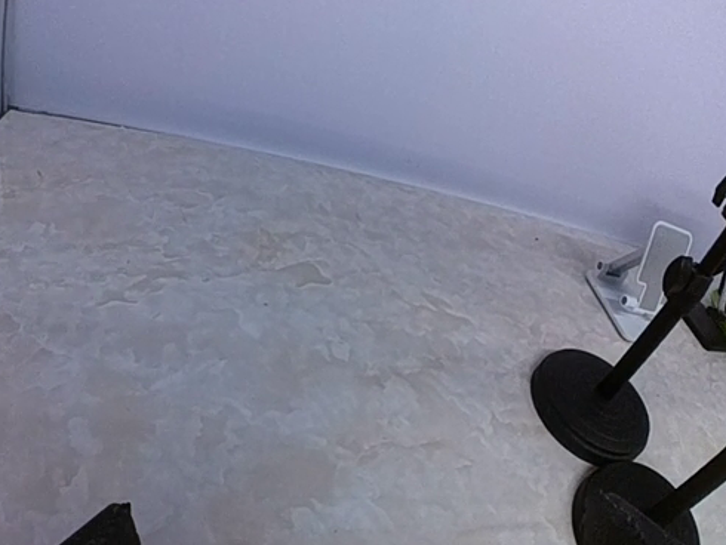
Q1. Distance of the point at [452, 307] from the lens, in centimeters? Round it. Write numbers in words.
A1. forty-four centimetres

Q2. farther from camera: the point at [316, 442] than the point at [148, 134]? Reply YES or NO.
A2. NO

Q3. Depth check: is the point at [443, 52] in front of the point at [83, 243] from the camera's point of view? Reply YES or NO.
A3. NO

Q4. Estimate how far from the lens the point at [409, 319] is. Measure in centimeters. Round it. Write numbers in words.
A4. forty-one centimetres

